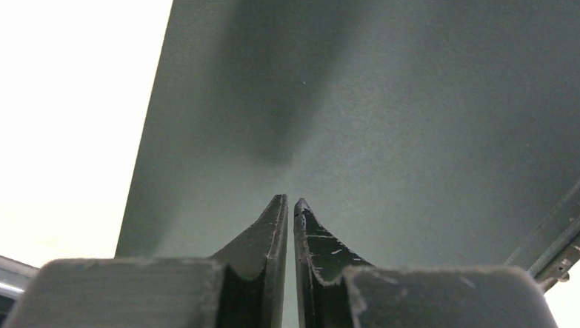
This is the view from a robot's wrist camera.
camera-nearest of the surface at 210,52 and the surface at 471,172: the surface at 210,52
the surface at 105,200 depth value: 17.6 cm
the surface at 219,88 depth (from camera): 15.3 cm
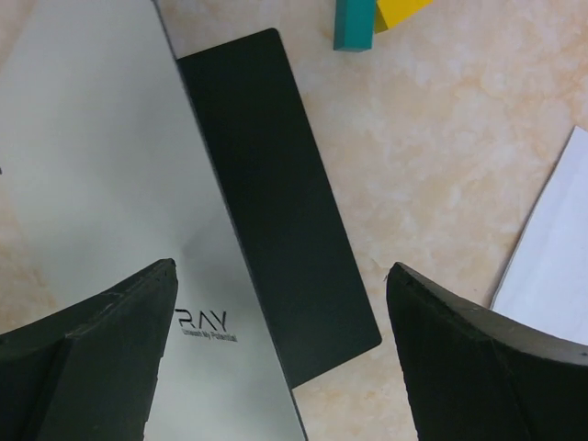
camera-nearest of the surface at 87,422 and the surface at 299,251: the surface at 87,422
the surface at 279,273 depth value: 38.8 cm
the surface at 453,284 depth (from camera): 45.2 cm
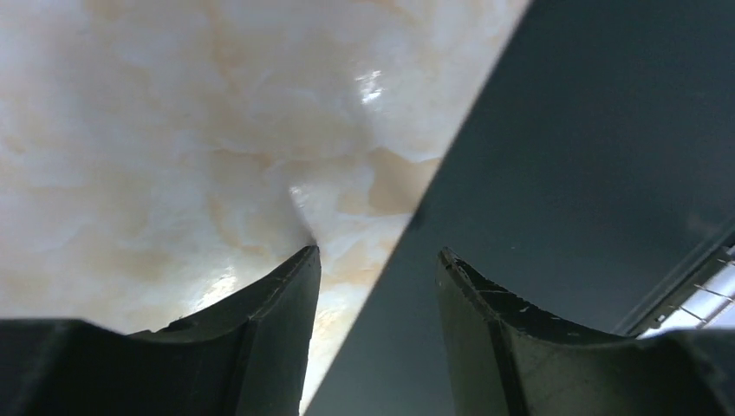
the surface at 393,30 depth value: 11.0 cm
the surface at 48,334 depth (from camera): 3.3 cm
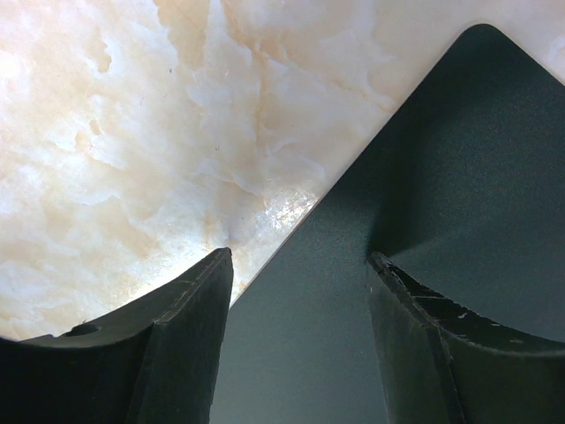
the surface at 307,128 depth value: 12.4 cm
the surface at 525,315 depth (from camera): 16.0 cm
